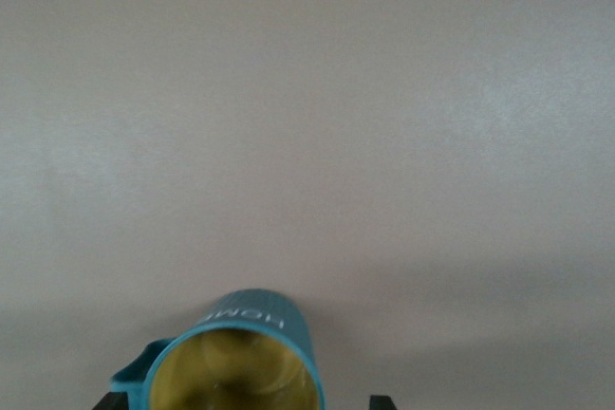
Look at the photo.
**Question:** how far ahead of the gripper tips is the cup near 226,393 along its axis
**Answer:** 0.104 meters.

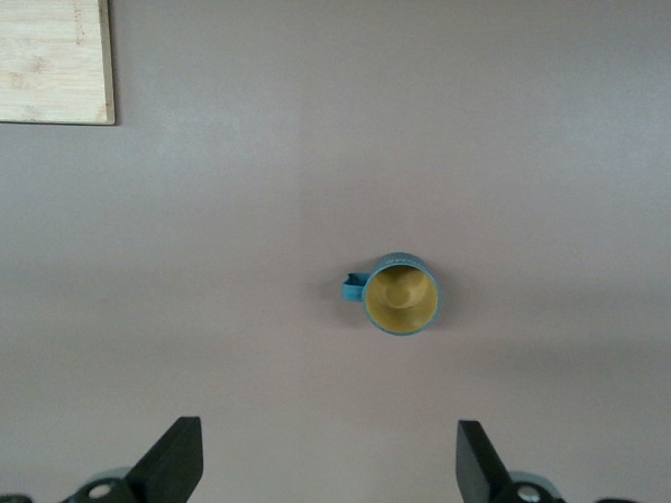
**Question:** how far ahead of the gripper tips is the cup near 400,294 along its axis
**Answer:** 0.387 meters.

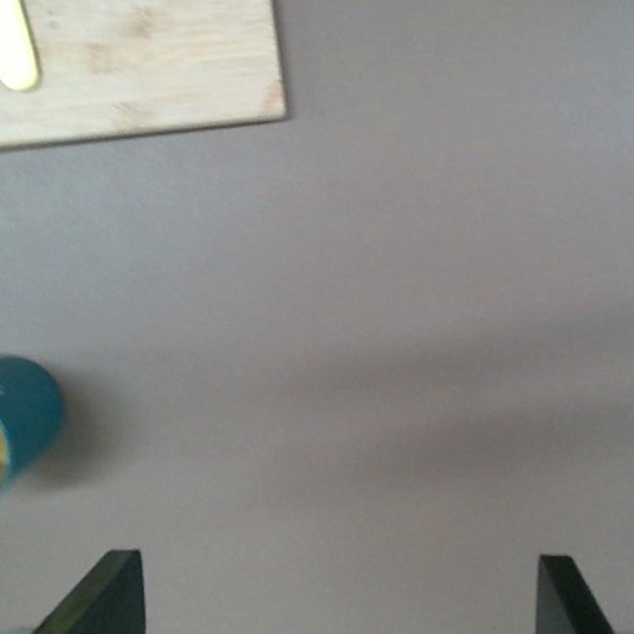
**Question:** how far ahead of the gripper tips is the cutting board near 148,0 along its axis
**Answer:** 0.286 meters.

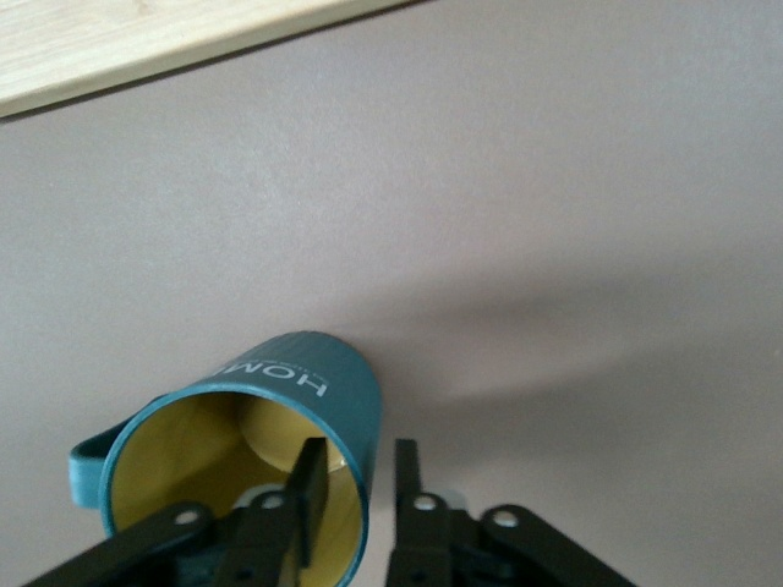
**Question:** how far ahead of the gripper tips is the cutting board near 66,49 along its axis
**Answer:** 0.065 meters.

